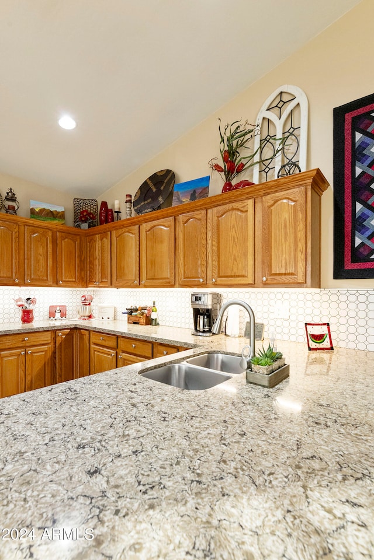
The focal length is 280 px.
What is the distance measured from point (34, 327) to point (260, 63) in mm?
3362

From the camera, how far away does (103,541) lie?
0.46 m

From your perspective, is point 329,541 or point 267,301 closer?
point 329,541

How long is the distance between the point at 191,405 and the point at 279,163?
2.16 meters

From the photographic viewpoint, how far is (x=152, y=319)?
3.23 metres

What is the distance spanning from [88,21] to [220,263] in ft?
6.49

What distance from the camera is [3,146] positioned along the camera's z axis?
3037 millimetres

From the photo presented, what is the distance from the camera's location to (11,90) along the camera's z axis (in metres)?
2.41

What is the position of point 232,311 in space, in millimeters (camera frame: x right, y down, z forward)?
(407, 286, 2557)

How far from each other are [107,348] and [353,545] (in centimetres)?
282

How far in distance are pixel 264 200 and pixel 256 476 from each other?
1955 mm

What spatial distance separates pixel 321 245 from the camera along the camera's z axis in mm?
2248

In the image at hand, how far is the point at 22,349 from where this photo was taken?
3.00 meters

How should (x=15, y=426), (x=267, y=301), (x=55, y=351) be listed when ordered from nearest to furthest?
(x=15, y=426) < (x=267, y=301) < (x=55, y=351)

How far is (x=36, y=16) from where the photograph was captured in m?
1.91

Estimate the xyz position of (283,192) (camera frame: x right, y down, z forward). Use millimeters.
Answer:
(717, -648, 2111)

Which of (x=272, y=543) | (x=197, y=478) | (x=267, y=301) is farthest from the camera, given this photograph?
(x=267, y=301)

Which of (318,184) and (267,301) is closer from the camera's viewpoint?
(318,184)

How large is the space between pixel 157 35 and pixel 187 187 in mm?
1210

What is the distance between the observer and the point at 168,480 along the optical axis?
2.03ft

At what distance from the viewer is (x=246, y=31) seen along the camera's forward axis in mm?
2162

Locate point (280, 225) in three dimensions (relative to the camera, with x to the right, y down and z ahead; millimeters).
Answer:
(694, -407, 2121)
